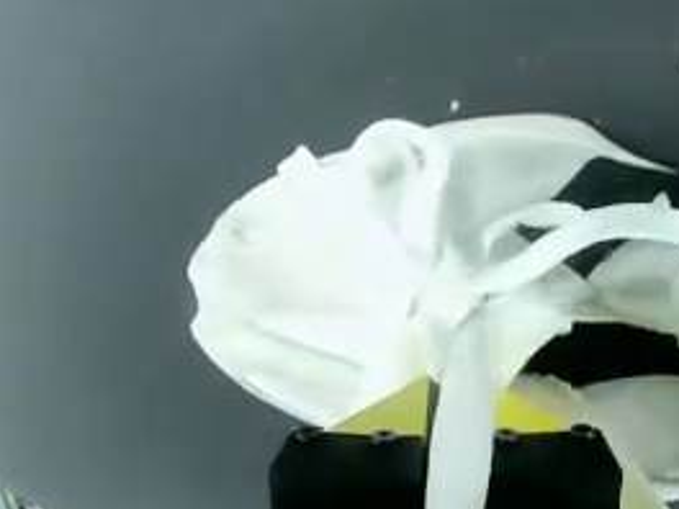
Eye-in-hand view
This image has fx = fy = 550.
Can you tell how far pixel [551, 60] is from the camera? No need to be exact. 17 cm
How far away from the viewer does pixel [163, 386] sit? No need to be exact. 26 cm
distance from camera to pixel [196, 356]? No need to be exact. 24 cm
